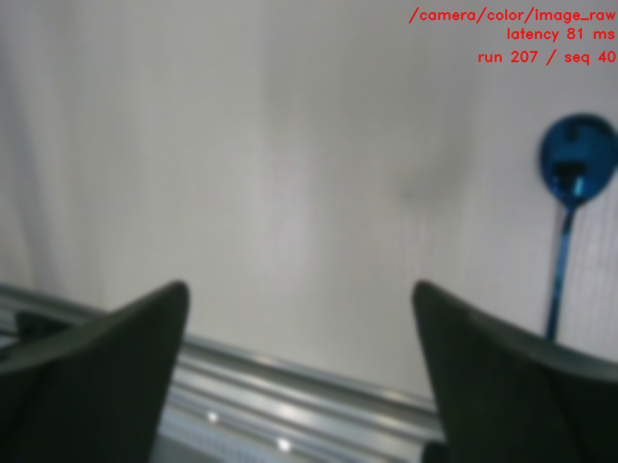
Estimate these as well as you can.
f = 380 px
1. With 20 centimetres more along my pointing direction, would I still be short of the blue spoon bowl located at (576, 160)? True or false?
False
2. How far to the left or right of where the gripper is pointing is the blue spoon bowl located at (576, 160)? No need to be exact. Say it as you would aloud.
Seventeen centimetres right
